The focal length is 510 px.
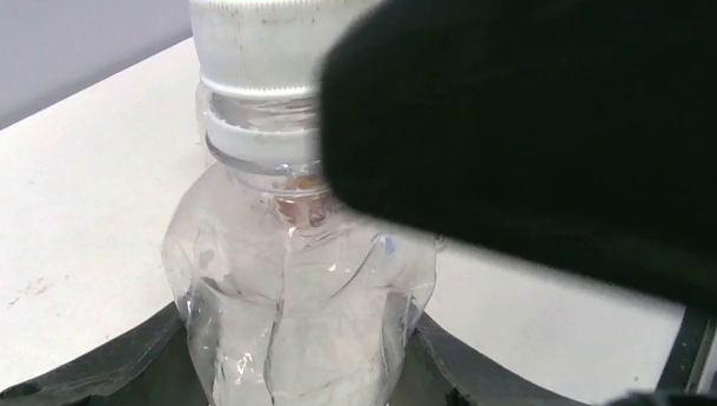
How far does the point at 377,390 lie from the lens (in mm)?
100

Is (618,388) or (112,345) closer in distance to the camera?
(112,345)

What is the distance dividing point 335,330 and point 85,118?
23.53 inches

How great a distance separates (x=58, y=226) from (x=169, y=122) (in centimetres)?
18.3

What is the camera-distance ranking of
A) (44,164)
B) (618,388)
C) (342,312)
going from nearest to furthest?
(342,312)
(618,388)
(44,164)

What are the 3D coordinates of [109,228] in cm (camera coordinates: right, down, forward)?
(-25.0, 2.6, 49.2)

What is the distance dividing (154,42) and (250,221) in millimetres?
685

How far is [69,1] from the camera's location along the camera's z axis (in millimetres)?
551

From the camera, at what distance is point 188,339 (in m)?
0.108

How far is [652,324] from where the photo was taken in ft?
1.773

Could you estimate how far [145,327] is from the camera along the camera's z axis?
104 millimetres

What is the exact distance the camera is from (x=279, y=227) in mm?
87

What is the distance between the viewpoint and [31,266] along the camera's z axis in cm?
44.9

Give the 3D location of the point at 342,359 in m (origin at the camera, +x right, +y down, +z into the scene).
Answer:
(-0.003, 0.029, 0.094)

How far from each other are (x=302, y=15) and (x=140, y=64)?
0.677 m

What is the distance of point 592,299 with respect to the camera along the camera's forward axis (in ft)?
1.789

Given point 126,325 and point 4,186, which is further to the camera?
point 4,186
